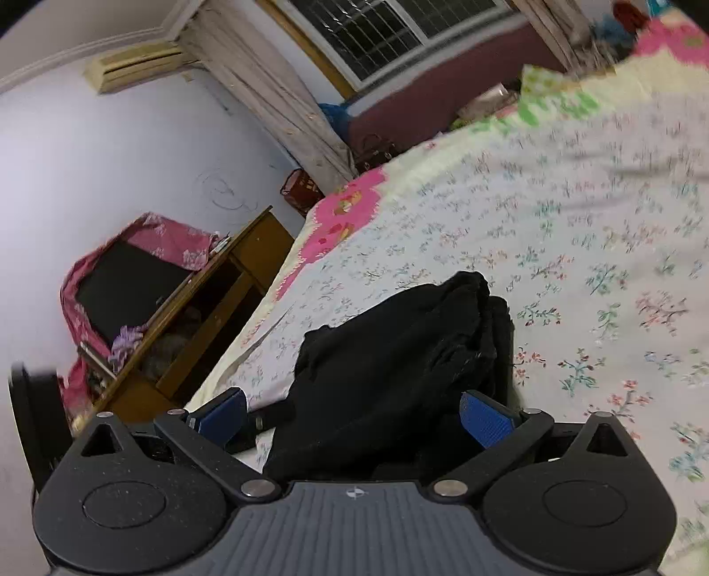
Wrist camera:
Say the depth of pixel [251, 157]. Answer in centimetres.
About 201.7 centimetres.
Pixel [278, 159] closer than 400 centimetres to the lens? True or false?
True.
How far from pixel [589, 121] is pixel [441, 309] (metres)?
Estimated: 0.490 metres.
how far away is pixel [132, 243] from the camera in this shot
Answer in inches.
It's roughly 46.9 inches from the lens.
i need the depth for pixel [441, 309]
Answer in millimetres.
280 millimetres from the camera.
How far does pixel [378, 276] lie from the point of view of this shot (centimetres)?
I'd estimate 54.8 centimetres.
